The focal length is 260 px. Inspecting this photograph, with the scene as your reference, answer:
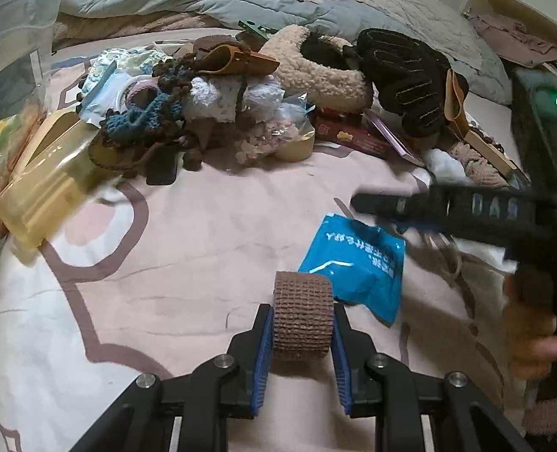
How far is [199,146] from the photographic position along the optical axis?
0.687 feet

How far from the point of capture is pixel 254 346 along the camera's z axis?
0.282 ft

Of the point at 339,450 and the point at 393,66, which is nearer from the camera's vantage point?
the point at 339,450

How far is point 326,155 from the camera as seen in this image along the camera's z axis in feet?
0.777

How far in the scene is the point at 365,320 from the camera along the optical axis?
0.142 m

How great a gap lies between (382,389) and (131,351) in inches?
4.85

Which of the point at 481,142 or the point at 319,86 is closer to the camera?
the point at 319,86

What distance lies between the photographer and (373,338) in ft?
0.443

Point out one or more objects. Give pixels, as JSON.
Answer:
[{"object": "clear plastic box", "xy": [4, 40]}]

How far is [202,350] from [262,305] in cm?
4.3

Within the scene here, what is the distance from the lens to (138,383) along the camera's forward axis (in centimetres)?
6.2

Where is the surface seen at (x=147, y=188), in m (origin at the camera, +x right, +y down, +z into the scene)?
(-0.101, -0.030, 0.181)

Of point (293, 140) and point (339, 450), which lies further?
point (293, 140)

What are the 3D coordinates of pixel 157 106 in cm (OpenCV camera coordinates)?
(-9.2, -9.1, 16.7)

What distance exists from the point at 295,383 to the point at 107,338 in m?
0.107

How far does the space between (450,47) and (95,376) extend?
118.0cm

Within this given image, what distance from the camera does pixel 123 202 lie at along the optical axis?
169 millimetres

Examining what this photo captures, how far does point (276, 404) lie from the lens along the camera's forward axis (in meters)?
0.108
